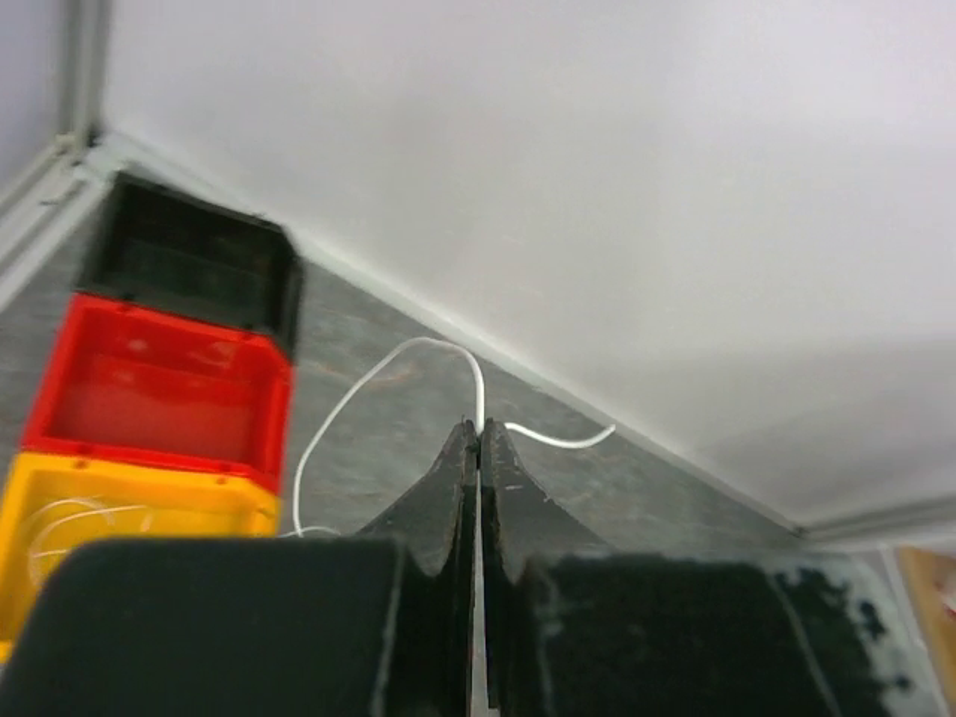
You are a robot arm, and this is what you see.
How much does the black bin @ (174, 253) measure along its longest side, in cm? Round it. Around 17 cm.
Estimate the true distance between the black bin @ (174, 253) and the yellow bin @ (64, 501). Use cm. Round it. Around 24 cm.
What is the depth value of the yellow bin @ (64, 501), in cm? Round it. Around 43 cm.
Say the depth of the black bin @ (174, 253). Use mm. Around 553 mm.
